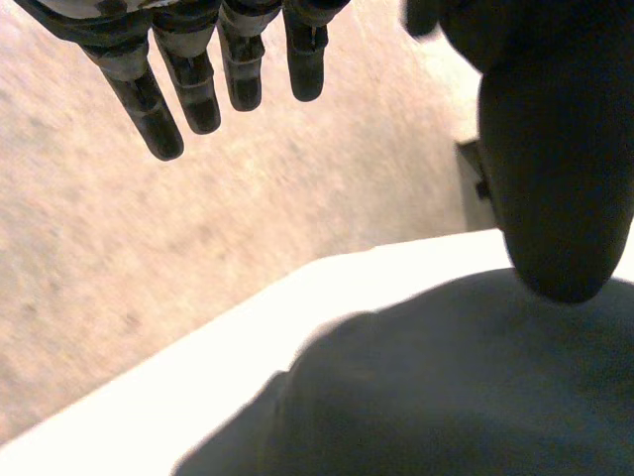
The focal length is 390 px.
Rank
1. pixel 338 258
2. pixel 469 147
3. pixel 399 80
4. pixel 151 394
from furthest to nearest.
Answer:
pixel 469 147 → pixel 399 80 → pixel 338 258 → pixel 151 394

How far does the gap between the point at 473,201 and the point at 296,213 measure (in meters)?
1.043

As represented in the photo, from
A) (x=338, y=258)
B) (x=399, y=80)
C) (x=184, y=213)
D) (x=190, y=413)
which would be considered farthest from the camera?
(x=399, y=80)

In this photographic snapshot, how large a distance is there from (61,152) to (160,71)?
24.3 centimetres

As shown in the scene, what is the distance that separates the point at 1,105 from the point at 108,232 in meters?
0.222

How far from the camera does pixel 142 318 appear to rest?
0.639m

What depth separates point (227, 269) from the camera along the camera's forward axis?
76.7 centimetres

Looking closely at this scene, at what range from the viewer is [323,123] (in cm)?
103.1

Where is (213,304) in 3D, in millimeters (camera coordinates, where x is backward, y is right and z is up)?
(-735, -198, -120)

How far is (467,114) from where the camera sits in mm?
1745

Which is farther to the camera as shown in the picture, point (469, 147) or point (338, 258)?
point (469, 147)

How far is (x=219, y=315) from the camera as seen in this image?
0.742 m

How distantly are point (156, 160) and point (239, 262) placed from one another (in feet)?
0.814

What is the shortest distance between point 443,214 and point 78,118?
1.203 meters

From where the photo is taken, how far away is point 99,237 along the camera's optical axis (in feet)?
2.000

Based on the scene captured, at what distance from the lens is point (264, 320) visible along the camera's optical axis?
0.609 meters

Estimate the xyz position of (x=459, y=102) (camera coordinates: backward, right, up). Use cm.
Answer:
(-169.6, 61.9, 60.8)

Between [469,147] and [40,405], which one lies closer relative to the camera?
[40,405]

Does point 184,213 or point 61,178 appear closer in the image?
point 61,178

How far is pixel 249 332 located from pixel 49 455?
0.878 ft

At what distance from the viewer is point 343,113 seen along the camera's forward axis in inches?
43.27

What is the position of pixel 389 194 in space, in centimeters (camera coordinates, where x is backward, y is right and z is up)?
(-121.3, 22.4, 14.5)

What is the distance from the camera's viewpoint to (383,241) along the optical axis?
3.799ft
